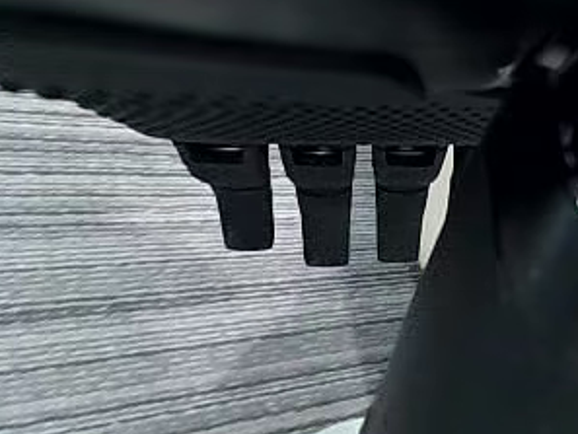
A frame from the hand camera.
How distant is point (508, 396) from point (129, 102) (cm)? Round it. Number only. 6
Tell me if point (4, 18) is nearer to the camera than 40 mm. No
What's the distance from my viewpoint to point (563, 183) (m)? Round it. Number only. 0.05
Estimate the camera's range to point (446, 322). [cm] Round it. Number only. 6
